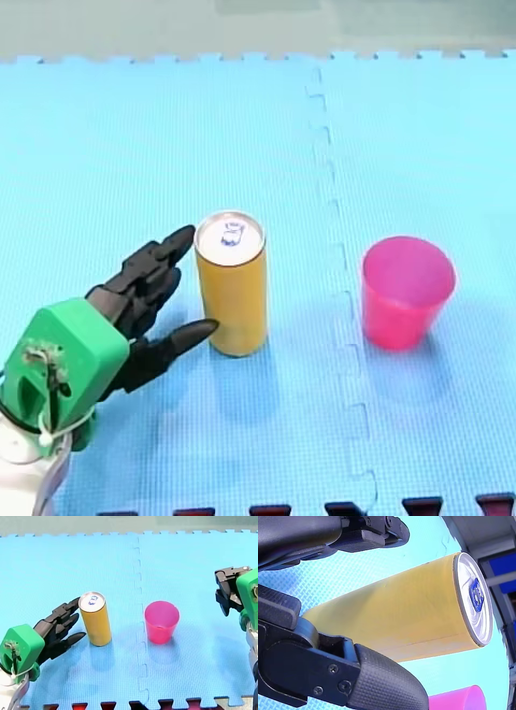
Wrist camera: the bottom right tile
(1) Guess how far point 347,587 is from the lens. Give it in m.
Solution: Approximately 0.36 m.
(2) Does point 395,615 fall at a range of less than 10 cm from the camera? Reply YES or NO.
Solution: NO
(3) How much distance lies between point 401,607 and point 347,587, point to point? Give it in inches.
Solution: roughly 7 in
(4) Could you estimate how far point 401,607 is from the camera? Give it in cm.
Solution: Approximately 18 cm.
